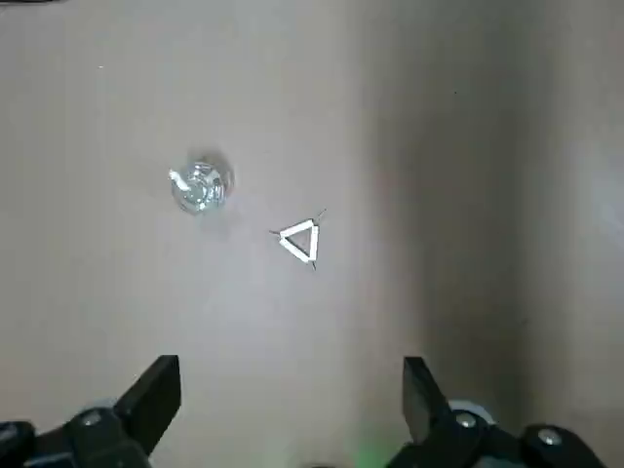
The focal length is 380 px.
**Looking from the camera, how much further away is pixel [284, 112] than pixel [162, 406]?**
45.0 cm

**Tell me the distance between pixel [363, 209] and pixel [149, 131].**
35.6 cm

**Give the depth of pixel [143, 254] relative to the camera.**
62.5 cm

**How far away from the viewer does pixel [226, 37] sit?**
55.6 cm

**From the camera, how far is pixel [363, 209]?**
60.4 cm

**Give the depth of pixel [180, 160] relative to the camera.**
59.4 cm

